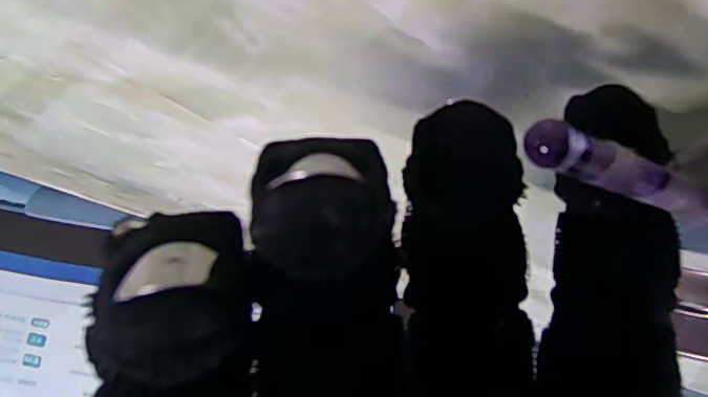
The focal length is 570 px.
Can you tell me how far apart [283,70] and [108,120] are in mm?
120

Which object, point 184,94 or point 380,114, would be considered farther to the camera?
point 184,94

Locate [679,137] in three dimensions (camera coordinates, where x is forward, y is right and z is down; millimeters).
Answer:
(131, 81, -15)

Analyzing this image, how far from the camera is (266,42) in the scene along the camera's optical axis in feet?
0.51

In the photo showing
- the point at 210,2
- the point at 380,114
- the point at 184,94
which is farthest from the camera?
the point at 184,94

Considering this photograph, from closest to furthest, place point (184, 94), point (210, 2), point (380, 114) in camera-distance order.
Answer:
point (210, 2)
point (380, 114)
point (184, 94)

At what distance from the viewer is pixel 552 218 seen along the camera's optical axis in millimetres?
205

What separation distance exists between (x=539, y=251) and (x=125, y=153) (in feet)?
0.65

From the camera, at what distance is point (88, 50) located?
197mm

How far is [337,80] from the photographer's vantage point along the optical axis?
162 mm

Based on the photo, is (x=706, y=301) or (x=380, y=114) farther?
(x=706, y=301)

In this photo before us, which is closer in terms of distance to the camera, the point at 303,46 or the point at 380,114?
the point at 303,46

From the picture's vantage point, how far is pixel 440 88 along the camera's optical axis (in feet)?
0.48

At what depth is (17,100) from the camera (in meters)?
0.27

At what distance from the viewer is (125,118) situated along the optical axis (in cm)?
24.7

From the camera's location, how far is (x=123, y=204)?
1.343 feet

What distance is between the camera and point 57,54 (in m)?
0.21

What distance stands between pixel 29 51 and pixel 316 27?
0.406ft

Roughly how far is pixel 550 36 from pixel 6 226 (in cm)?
50.5

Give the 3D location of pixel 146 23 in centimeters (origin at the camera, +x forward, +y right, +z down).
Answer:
(16.8, -5.7, -5.0)

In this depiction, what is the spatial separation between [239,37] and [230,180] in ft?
0.44

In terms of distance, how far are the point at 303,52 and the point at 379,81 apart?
21mm

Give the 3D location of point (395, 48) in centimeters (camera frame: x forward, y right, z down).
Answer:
(13.8, 1.0, -3.7)
